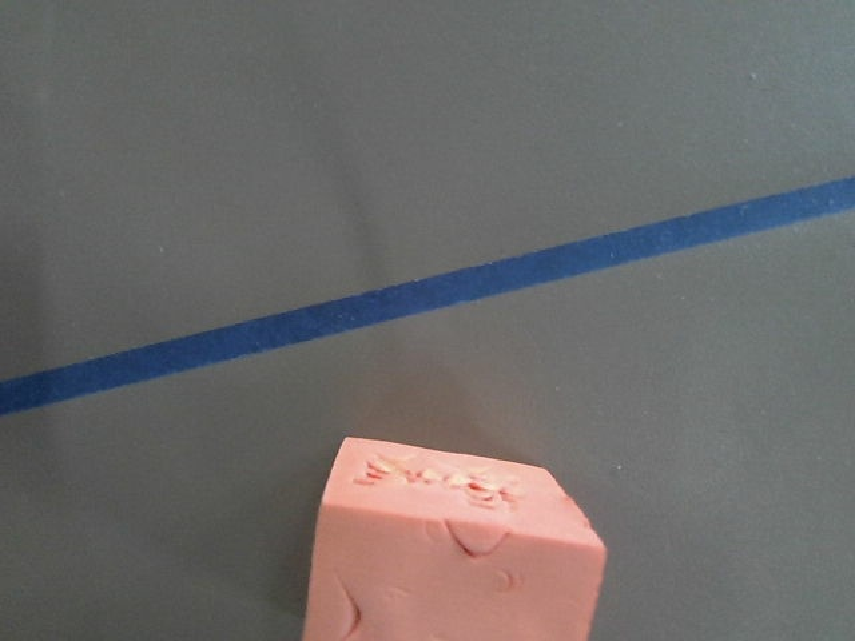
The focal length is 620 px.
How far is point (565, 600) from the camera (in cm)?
12.9
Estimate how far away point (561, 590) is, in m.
0.128
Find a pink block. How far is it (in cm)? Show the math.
Pixel: (441, 546)
Edge pixels: (316, 537), (601, 571)
Size in the image = sqrt((601 - 316)^2 + (571 - 537)^2) = 287 px
Actual size ≈ 5.9 cm
Depth = focal length * actual size / size in the image = 620 * 5.9 / 287 = 12.7 cm
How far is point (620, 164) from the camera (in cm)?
18.4
